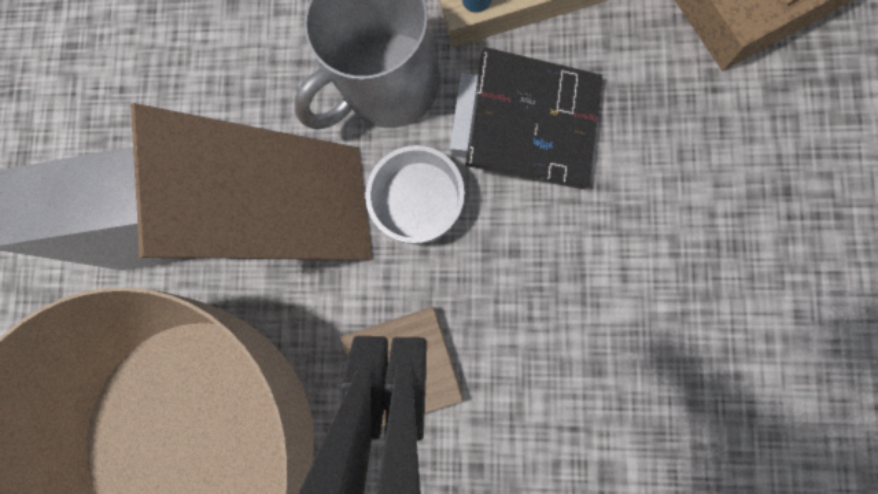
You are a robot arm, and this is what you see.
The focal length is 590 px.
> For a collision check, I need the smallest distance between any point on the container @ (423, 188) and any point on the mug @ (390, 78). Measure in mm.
23
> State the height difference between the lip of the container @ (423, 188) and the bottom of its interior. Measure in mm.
22
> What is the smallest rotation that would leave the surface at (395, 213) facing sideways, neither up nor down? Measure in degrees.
90
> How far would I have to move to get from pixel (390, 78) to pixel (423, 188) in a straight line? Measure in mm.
88
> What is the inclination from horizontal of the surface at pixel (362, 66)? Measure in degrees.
0
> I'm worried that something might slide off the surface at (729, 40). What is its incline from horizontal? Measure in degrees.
89
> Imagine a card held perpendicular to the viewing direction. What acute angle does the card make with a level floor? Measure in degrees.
10
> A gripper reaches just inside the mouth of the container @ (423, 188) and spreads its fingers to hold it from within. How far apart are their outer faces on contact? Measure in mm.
58
